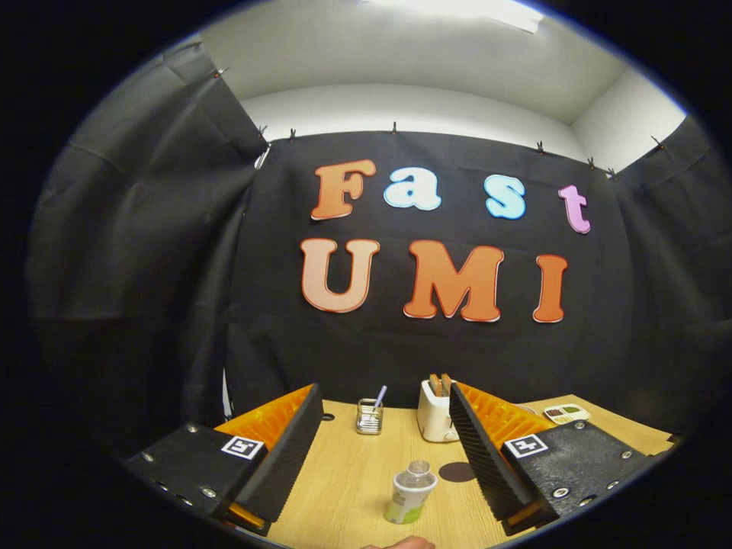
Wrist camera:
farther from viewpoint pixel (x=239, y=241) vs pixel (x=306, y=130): pixel (x=306, y=130)
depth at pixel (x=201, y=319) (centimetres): 74.7
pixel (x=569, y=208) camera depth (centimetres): 81.2
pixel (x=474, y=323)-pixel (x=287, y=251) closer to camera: pixel (x=474, y=323)
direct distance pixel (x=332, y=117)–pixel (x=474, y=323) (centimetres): 148.1
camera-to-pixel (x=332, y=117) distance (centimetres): 121.9
